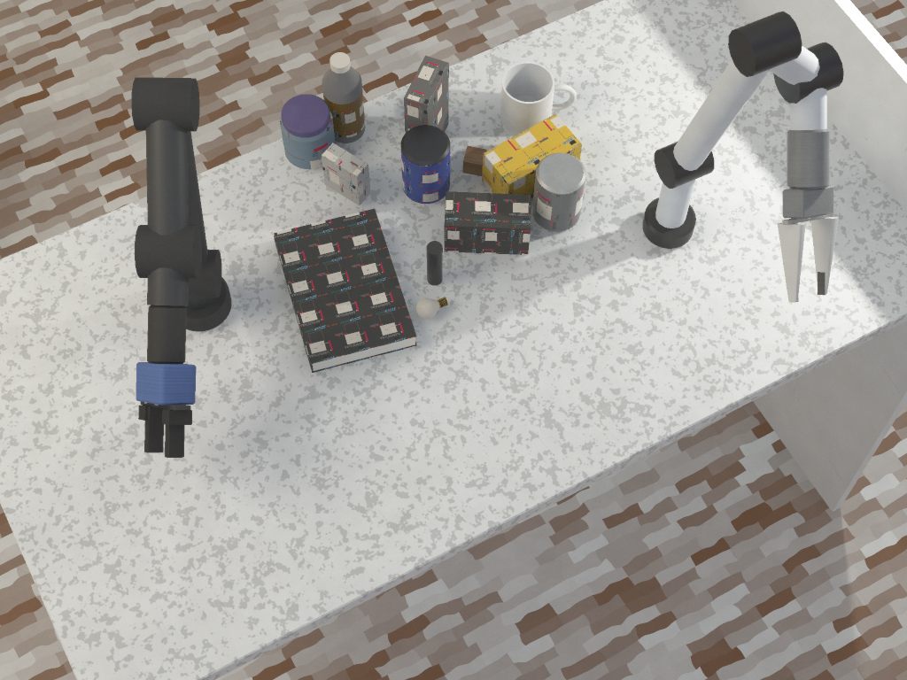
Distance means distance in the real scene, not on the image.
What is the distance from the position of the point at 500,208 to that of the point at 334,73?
32.1cm

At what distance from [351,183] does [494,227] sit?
23.5cm

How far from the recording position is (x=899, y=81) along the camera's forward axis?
2156 mm

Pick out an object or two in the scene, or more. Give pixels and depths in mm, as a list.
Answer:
- bulb (430, 306): 2168 mm
- block (473, 160): 2291 mm

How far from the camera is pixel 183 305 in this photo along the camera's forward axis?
1915 millimetres

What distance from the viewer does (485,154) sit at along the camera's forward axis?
2.241m

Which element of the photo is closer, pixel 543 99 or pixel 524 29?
pixel 543 99

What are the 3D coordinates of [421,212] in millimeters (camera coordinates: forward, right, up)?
(2281, -50, 197)

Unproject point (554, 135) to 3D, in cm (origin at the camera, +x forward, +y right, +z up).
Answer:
(225.9, 15.3, 31.2)

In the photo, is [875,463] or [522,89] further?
[875,463]

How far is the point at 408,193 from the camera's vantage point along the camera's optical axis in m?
2.278

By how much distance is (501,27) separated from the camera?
11.812 ft

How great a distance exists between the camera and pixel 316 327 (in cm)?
215.1

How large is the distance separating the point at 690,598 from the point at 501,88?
1153 mm

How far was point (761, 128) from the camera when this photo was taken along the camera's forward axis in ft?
7.748

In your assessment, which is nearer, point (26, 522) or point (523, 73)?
point (26, 522)

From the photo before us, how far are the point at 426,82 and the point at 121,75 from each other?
1.532 metres

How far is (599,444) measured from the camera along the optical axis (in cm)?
209.7
